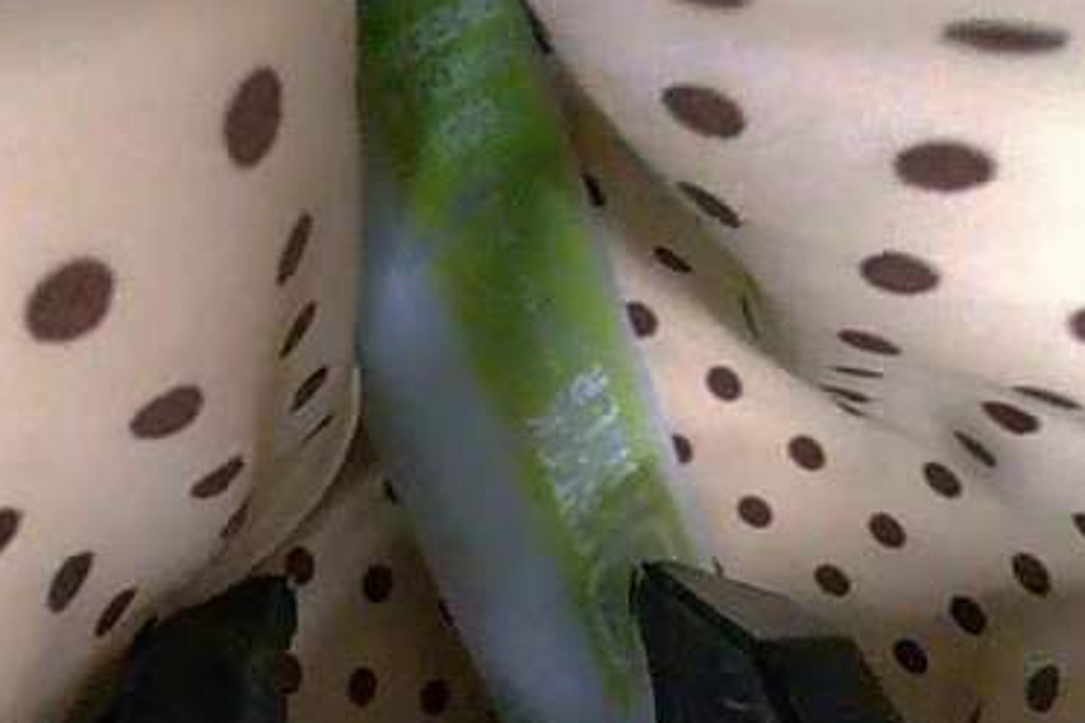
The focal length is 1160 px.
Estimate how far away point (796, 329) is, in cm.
9.8
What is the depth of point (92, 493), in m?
0.068
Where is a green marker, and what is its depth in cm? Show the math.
Position in the image: (522, 452)
Opposite edges: (393, 476), (649, 395)
Span in pixels = √((649 - 393)² + (476 - 395)²) = 269 px
Real span ≈ 2.5 cm
Depth = focal length · real span / span in pixels = 1160 · 2.5 / 269 = 10.8 cm
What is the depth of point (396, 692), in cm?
12.3
